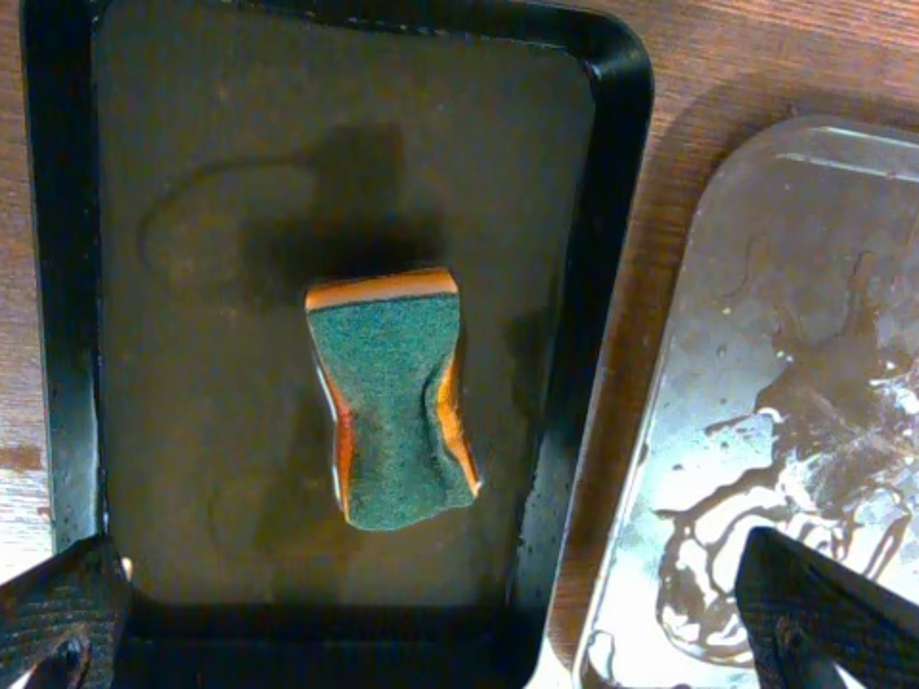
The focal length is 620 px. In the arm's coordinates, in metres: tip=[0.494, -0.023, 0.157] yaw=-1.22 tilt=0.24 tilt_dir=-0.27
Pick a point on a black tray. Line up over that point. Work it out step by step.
Black tray: pixel (54, 288)
Spot straight below the gripper: (383, 344)
Offset right in the image ≈ -0.109 m
Offset up in the image ≈ 0.021 m
Image right, in the arm's axes = (cos(yaw), sin(yaw)) = (cos(-1.22), sin(-1.22)) = (0.344, -0.939)
Image up, in the arm's axes = (-sin(yaw), cos(yaw)) = (0.939, 0.344)
Move = offset right × image right + offset up × image up = -0.109 × (0.344, -0.939) + 0.021 × (0.939, 0.344) = (-0.018, 0.110) m
Goal = tip + move = (0.494, -0.023) + (-0.018, 0.110) = (0.476, 0.087) m
Distance to move = √((-0.018)² + 0.110²) = 0.111 m
Lined up before the move (within 0.02 m)? 0.111 ≥ 0.02, so no
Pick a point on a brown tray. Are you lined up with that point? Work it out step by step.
Brown tray: pixel (818, 345)
Spot straight below the gripper: (383, 344)
Offset right in the image ≈ 0.200 m
Offset up in the image ≈ -0.015 m
Image right, in the arm's axes = (cos(yaw), sin(yaw)) = (cos(-1.22), sin(-1.22)) = (0.344, -0.939)
Image up, in the arm's axes = (-sin(yaw), cos(yaw)) = (0.939, 0.344)
Move = offset right × image right + offset up × image up = 0.200 × (0.344, -0.939) + (-0.015) × (0.939, 0.344) = (0.055, -0.193) m
Goal = tip + move = (0.494, -0.023) + (0.055, -0.193) = (0.549, -0.216) m
Distance to move = √(0.055² + (-0.193)²) = 0.201 m
Lined up (within 0.02 m)? 0.201 ≥ 0.02, so no
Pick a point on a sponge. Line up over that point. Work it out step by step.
Sponge: pixel (393, 400)
Spot straight below the gripper: (383, 344)
Offset right in the image ≈ 0.003 m
Offset up in the image ≈ -0.023 m
Image right, in the arm's axes = (cos(yaw), sin(yaw)) = (cos(-1.22), sin(-1.22)) = (0.344, -0.939)
Image up, in the arm's axes = (-sin(yaw), cos(yaw)) = (0.939, 0.344)
Move = offset right × image right + offset up × image up = 0.003 × (0.344, -0.939) + (-0.023) × (0.939, 0.344) = (-0.021, -0.011) m
Goal = tip + move = (0.494, -0.023) + (-0.021, -0.011) = (0.473, -0.034) m
Distance to move = √((-0.021)² + (-0.011)²) = 0.024 m
Lined up before the move (within 0.02 m)? 0.024 ≥ 0.02, so no
